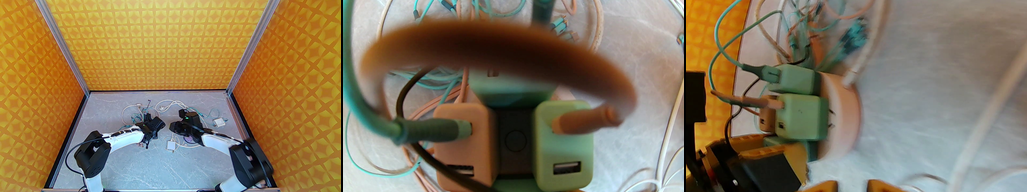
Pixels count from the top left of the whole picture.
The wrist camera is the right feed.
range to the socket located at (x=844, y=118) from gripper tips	112 millimetres
